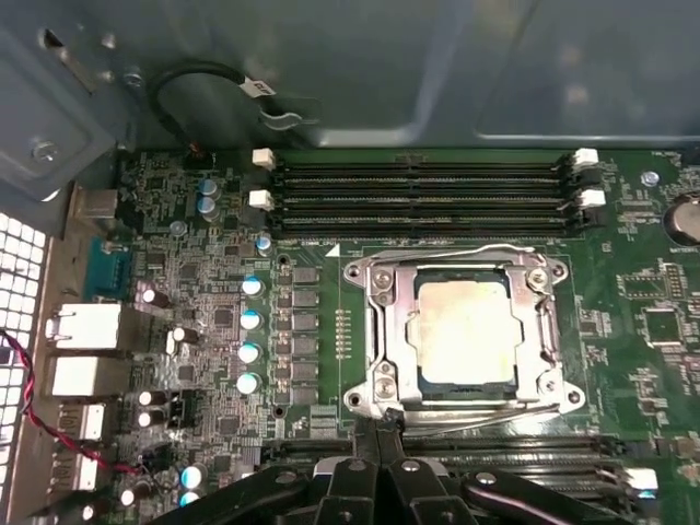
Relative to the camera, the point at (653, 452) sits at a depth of 18 cm.
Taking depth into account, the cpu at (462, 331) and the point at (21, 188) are 17 cm apart.
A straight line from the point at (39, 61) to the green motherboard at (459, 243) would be 17 cm long.
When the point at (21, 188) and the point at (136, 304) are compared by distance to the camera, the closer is the point at (21, 188).
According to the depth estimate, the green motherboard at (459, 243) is 20 cm from the camera.
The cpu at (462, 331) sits 19 cm from the camera.
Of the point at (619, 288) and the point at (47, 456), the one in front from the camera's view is the point at (47, 456).
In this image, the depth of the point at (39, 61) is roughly 12 cm.
